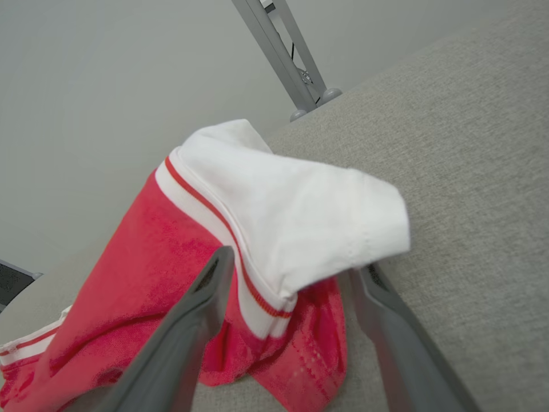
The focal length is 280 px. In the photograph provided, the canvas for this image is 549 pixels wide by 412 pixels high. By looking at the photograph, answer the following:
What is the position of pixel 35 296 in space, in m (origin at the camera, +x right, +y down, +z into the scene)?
(-0.343, 0.129, 0.401)

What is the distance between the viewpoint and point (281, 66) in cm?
51.9

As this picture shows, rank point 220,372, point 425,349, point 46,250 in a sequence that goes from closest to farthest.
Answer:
point 425,349
point 220,372
point 46,250

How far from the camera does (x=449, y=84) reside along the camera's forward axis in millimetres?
184

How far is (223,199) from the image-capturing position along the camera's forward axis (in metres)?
0.124

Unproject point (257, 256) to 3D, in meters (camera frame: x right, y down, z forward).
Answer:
(-0.006, 0.019, 0.104)

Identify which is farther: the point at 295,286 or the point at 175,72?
the point at 175,72

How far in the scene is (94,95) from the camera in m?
0.539

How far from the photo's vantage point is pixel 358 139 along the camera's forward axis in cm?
19.8

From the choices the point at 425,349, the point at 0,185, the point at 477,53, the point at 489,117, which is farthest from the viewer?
the point at 0,185

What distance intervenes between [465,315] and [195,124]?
0.573 meters

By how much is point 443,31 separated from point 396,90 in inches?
15.02

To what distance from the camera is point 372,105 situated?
0.223 metres

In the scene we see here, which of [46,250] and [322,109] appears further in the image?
[46,250]

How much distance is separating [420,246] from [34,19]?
0.629m

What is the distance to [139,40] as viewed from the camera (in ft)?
1.577

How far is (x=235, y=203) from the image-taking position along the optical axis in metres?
0.119

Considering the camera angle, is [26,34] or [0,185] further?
[0,185]

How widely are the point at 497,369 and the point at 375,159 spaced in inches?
4.85

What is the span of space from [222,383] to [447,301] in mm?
105

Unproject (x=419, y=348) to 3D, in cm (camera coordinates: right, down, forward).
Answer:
(3.3, 3.3, 6.1)

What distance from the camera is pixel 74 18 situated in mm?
457

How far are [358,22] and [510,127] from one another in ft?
1.410
